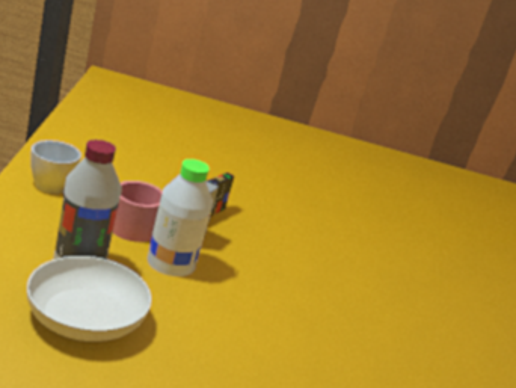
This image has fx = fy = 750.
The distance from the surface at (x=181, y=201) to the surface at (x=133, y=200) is 5.4 in.
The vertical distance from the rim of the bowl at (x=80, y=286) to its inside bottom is 1.1 in.
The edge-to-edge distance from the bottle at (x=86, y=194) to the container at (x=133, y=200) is 1.8 in.
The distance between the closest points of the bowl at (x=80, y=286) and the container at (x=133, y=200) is 3.9 in.
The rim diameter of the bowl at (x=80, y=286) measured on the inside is 4.6 in.
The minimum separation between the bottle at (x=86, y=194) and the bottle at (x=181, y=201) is 2.0 in.
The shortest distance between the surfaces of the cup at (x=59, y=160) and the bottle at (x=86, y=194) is 4.3 in.
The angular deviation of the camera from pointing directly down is 64°.
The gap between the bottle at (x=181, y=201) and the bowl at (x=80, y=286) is 2.5 in.
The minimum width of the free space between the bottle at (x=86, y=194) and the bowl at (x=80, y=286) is 0.3 in.
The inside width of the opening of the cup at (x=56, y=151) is 2.1 in.
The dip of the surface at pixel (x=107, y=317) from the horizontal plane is 0°.
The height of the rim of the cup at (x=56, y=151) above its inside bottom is 1.7 in.
